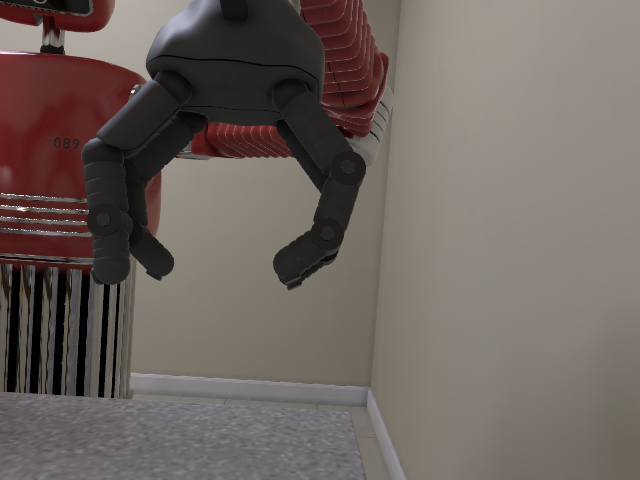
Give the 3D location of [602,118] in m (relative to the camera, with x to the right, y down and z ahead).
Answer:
(0.392, -0.169, 0.677)

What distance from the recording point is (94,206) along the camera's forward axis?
229mm

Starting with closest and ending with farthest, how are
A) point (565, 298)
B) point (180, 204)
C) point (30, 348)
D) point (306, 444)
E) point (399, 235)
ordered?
point (306, 444) → point (565, 298) → point (30, 348) → point (399, 235) → point (180, 204)

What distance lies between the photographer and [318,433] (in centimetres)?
38.1

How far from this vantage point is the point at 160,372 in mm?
2428

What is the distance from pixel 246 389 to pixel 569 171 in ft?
6.654

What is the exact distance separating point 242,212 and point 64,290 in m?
1.593

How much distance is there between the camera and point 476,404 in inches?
41.68

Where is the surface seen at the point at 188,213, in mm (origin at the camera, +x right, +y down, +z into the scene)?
(-646, -130, 2398)

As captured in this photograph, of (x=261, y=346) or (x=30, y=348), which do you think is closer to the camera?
(x=30, y=348)

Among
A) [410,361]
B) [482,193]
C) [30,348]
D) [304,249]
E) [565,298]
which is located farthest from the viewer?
[410,361]

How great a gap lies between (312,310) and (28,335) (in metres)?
1.703

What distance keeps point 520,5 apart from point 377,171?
145.3 cm

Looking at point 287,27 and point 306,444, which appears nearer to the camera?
point 287,27

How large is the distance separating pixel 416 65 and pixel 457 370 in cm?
124.7

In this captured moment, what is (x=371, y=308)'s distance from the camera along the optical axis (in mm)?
2451

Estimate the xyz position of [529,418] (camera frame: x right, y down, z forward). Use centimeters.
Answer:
(35.3, 30.1, 82.2)

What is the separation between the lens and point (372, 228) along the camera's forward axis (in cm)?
243.3

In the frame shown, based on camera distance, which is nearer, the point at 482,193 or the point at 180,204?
the point at 482,193

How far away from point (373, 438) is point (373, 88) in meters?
1.928

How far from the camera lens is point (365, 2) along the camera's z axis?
2382mm

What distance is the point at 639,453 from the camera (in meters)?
0.560

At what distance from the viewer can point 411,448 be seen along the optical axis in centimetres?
158.0
